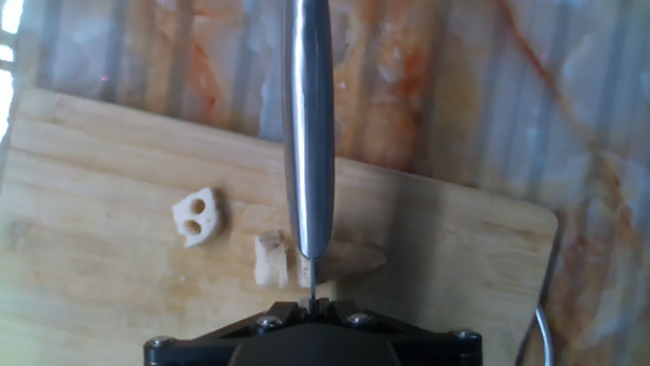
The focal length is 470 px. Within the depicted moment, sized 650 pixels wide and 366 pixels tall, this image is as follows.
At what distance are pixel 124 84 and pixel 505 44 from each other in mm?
245

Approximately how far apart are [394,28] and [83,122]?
0.20 metres

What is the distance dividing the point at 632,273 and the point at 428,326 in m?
0.15

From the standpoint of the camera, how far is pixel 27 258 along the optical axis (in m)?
0.28

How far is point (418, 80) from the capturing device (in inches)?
12.18

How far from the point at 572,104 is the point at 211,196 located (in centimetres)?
24.1

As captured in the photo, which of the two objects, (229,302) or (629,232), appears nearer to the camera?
(229,302)

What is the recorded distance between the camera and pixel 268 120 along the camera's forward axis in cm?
30.5

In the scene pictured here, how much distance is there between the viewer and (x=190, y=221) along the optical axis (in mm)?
281

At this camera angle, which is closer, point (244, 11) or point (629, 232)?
point (244, 11)

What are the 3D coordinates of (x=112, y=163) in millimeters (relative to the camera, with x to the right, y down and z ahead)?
(-127, -12, 284)

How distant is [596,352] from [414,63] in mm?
234

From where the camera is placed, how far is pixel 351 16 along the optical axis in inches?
11.97

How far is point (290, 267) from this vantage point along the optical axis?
292 millimetres

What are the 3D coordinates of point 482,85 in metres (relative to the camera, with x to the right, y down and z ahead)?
(0.103, -0.064, 0.312)

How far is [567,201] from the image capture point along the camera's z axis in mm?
321

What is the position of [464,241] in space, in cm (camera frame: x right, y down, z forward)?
(8.8, 3.7, 30.1)

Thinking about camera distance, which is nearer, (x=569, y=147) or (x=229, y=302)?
(x=229, y=302)

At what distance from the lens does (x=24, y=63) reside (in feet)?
0.96

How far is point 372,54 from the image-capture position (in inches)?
12.06
